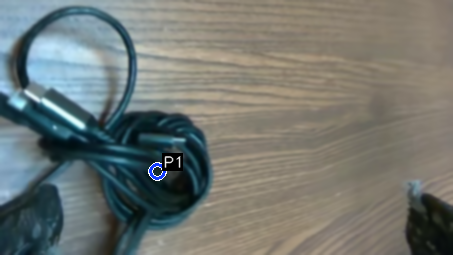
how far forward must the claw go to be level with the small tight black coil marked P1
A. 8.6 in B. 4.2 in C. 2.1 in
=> B
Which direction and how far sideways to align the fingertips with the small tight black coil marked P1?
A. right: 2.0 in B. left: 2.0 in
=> B
